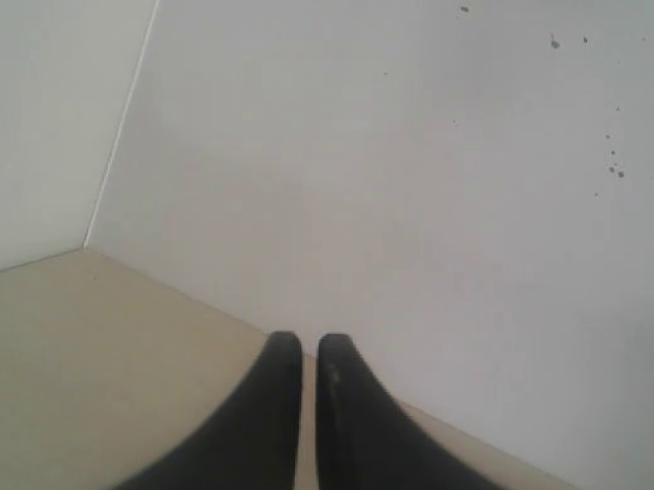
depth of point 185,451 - 0.076 metres
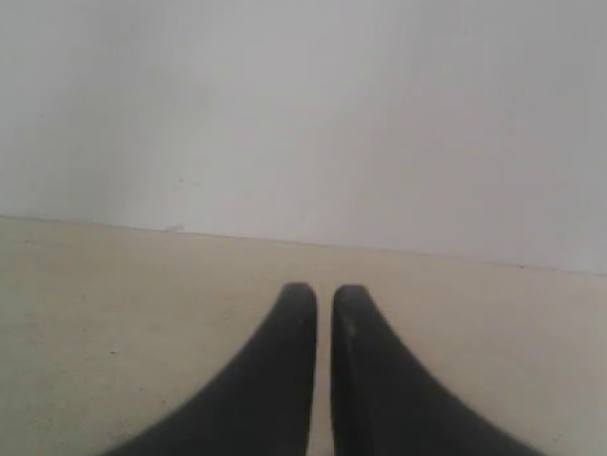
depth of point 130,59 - 0.616 metres
